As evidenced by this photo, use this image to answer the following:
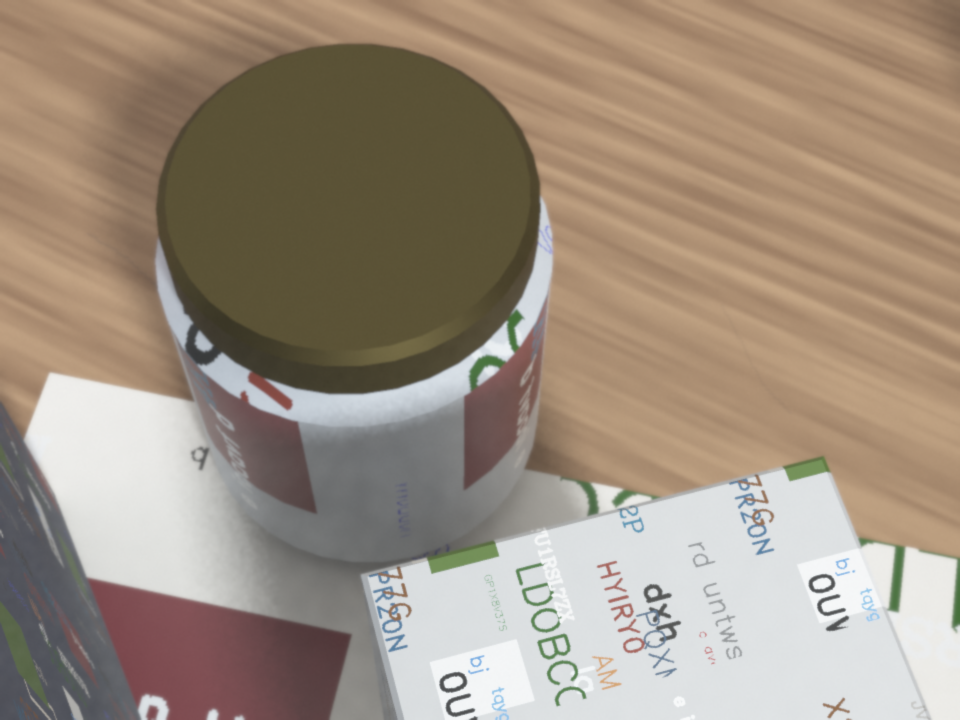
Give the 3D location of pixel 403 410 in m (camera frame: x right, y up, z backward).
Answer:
(-0.014, -0.009, -0.292)

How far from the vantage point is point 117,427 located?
37.5 cm

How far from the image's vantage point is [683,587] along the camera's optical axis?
0.696 feet

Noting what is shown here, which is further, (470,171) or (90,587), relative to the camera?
(90,587)

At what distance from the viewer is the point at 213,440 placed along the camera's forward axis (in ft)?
1.100

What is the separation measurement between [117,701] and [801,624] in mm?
145

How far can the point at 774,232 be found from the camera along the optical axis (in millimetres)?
402

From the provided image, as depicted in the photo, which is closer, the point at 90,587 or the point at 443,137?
the point at 443,137

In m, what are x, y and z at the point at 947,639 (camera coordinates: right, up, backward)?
(0.103, -0.062, -0.353)

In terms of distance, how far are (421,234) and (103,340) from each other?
129 mm

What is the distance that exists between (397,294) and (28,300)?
0.477 feet

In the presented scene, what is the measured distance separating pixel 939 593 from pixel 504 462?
103 mm

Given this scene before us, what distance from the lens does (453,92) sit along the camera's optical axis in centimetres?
30.2

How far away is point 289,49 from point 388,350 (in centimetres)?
17.4

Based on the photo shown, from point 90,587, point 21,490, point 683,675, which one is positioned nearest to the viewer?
point 683,675

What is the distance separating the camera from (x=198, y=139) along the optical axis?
296 millimetres

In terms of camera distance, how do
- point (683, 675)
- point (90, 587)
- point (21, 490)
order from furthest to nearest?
point (90, 587)
point (21, 490)
point (683, 675)

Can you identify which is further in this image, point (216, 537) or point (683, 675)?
point (216, 537)

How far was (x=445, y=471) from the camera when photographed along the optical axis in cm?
32.0

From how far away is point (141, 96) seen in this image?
42.0cm

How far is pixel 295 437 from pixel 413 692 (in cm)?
10.1

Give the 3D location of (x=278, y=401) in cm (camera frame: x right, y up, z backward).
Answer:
(-3.7, -0.8, -29.2)

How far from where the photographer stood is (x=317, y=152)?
0.969 ft
